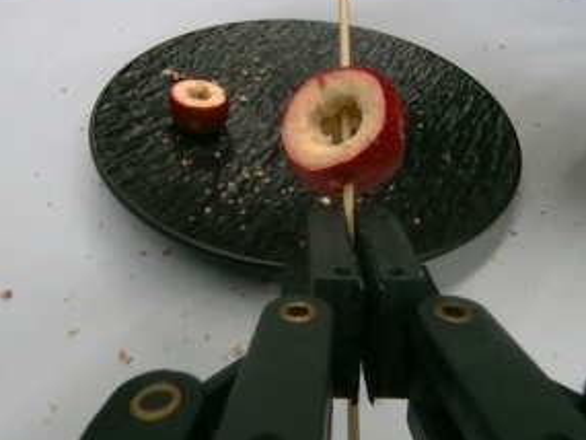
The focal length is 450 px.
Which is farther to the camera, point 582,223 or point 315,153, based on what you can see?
point 582,223

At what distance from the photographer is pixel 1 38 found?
0.304 metres

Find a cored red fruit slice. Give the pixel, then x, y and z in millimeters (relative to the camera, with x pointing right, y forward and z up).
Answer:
(342,130), at (10, 93, 19)

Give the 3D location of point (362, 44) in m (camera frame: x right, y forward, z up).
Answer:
(0.046, 0.289, 0.115)

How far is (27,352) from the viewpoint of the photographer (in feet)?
0.502

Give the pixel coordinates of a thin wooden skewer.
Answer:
[344, 9]

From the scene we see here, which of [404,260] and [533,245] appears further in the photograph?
[533,245]

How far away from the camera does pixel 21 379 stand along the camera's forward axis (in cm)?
14.6

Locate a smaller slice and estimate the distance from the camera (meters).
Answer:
(198, 103), 0.212 meters

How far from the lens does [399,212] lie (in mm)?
189

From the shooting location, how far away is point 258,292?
17.4 centimetres

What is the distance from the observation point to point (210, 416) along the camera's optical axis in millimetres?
60

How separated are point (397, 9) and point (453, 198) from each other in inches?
10.15

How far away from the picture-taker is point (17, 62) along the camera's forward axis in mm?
283

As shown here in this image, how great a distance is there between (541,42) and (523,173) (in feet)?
0.607

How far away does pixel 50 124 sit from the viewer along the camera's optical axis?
0.241 m

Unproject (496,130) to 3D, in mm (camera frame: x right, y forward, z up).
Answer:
(105, 226, 46)

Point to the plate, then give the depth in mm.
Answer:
(451, 163), 215 mm

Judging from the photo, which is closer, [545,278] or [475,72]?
[545,278]

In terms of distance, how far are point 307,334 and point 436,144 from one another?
0.609 ft

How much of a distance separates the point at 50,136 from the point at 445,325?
0.762 feet
